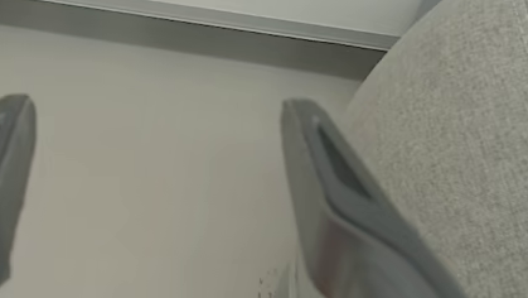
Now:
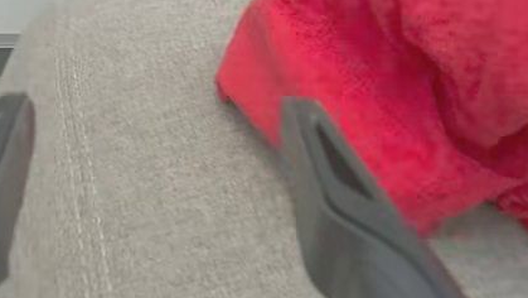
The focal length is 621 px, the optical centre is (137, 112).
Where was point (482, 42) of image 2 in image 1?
out of view
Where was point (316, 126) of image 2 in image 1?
on the gripper
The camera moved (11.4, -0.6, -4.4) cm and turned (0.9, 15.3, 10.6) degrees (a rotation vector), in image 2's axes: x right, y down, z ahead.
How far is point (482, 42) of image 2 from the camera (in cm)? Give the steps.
Same point in image 1: out of view, so can't triangulate
Estimated depth ≈ 15.3 cm
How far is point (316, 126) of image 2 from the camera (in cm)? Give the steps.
Same point in image 1: it moves with the camera, so can't triangulate
Estimated depth ≈ 10.1 cm
